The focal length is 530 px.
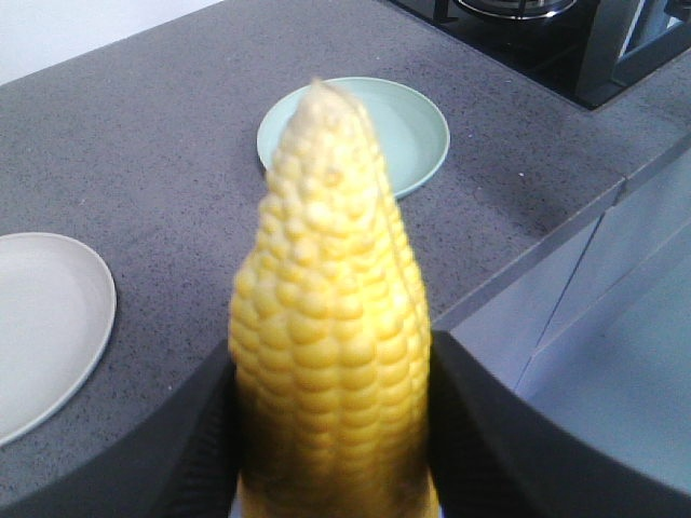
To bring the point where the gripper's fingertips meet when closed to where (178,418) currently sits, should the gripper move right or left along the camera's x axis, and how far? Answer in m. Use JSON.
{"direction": "left", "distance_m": 0.024}

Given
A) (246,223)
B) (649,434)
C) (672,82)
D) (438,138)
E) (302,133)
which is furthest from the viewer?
(649,434)

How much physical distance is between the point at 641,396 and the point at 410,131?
39.56 inches

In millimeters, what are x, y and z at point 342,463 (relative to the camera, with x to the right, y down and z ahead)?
(2, 39, 93)

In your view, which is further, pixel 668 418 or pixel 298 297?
pixel 668 418

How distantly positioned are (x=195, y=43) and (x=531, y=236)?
0.505 metres

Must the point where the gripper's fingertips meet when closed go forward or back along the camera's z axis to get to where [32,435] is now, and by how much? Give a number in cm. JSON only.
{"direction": "forward", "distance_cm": 27.0}

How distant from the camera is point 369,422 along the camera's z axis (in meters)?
0.090

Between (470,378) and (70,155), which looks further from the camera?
(70,155)

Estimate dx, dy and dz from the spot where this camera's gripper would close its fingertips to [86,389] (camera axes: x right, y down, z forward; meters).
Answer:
(-0.190, 0.088, 0.292)

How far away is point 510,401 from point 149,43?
75.3 centimetres

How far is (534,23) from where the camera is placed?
0.730 meters

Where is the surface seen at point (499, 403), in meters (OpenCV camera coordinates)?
(0.027, 0.027, 0.086)

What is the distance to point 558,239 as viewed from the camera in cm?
52.9

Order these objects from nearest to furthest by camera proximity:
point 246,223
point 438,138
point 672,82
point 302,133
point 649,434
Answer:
point 302,133
point 246,223
point 438,138
point 672,82
point 649,434

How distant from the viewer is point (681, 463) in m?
1.126

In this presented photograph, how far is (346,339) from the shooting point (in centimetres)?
8.5

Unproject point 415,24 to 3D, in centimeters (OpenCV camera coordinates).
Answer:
(11.2, -29.1, 74.0)

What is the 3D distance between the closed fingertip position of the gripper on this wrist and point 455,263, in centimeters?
37.6

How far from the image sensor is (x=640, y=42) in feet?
2.165

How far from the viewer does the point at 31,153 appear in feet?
1.941

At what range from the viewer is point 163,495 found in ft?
0.205

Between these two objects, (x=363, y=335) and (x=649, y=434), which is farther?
(x=649, y=434)

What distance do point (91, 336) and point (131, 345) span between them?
3.2 centimetres

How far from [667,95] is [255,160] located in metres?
0.488

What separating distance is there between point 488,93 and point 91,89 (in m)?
0.484

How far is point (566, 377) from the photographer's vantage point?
1256 mm
